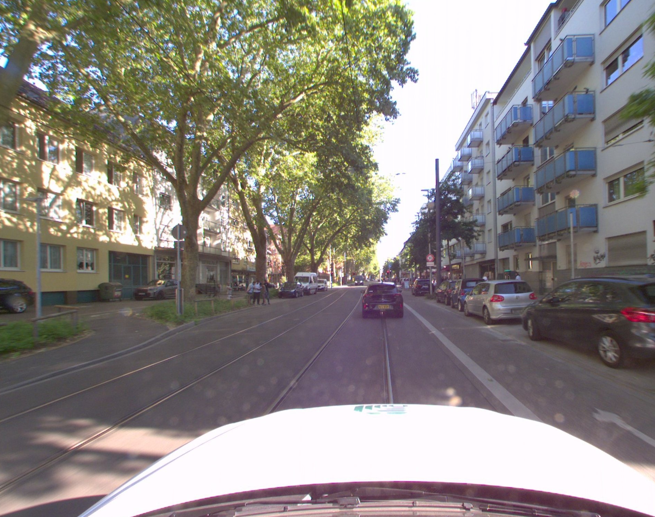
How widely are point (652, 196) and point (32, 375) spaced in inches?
746

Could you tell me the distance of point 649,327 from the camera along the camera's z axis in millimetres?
4479

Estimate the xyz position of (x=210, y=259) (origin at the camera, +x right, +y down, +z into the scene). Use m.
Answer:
(-14.09, 0.32, 44.36)

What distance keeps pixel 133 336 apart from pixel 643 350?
39.4ft

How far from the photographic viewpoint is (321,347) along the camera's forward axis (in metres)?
7.70

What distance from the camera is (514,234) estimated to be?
2153 cm

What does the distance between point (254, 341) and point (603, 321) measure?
7.75 metres

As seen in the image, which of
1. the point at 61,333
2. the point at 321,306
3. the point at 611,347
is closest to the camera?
the point at 611,347

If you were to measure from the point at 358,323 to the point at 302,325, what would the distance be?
1.94 m

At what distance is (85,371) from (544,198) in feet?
79.7

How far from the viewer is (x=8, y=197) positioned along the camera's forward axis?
2273cm

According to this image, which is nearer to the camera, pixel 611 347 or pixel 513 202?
pixel 611 347

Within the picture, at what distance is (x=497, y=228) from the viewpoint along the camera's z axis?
2833 cm

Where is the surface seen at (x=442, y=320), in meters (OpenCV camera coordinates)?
(4.38, 2.30, 11.97)

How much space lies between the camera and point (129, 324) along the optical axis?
13099mm

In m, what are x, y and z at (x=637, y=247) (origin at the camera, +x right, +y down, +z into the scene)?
(12.95, -0.48, 12.17)

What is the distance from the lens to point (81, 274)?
26556mm

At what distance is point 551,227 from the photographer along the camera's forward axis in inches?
653

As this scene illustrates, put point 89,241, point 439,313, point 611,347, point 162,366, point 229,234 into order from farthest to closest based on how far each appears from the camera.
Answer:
point 229,234
point 89,241
point 439,313
point 162,366
point 611,347

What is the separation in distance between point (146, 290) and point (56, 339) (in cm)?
1996

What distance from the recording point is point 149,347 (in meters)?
9.17

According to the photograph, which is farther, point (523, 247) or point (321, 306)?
point (523, 247)
